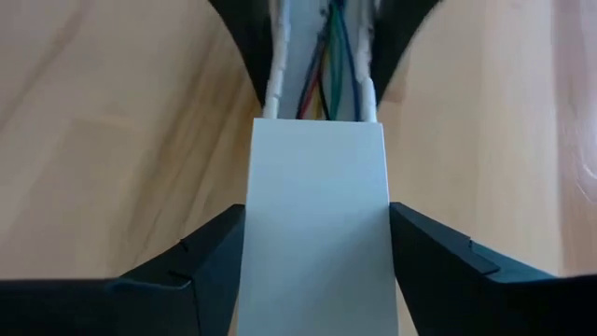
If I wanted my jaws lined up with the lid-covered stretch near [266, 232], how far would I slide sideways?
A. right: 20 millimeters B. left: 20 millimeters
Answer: B. left: 20 millimeters
